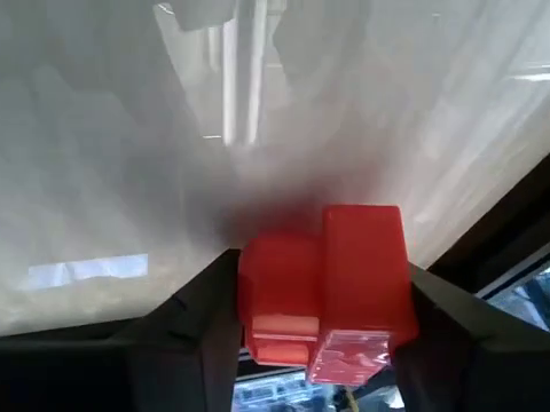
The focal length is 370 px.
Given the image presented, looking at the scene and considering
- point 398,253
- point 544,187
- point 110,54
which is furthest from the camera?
point 544,187

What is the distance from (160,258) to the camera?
117 mm

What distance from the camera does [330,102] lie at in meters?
0.08

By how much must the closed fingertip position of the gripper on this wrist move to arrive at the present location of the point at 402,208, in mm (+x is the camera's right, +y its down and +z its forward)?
(32, -17, 8)

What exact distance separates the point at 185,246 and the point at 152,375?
73 mm

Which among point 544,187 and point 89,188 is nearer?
point 89,188

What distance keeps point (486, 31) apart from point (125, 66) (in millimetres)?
67

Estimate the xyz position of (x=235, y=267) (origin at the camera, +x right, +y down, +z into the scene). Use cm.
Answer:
(-1.0, 1.5, 9.1)

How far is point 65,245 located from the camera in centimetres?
10.1

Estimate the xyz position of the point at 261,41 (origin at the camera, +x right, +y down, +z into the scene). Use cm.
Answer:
(-0.2, -2.8, 6.3)

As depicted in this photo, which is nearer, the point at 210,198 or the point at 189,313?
the point at 189,313

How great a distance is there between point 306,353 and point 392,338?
0.082 ft

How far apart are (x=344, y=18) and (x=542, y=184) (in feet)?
0.28

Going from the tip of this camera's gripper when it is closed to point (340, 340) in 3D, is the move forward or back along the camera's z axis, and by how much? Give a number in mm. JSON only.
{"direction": "back", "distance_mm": 30}

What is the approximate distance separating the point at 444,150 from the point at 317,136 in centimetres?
3.8

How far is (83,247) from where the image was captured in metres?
0.10

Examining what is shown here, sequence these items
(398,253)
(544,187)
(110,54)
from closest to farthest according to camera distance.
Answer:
(110,54) < (398,253) < (544,187)

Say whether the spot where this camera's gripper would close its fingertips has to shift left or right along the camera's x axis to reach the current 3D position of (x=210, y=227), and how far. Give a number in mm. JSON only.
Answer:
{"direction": "left", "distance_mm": 27}

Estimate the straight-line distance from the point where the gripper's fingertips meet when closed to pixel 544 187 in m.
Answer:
0.08

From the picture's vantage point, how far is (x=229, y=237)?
0.11 meters

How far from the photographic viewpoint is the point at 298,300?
0.08 metres

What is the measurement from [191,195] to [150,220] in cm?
1.5

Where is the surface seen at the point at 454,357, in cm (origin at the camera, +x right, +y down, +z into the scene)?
(3.0, 2.6, 6.3)

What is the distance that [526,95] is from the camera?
0.286 feet

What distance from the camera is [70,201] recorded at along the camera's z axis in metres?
0.09

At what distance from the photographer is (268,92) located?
7.2 cm

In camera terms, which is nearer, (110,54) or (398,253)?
(110,54)
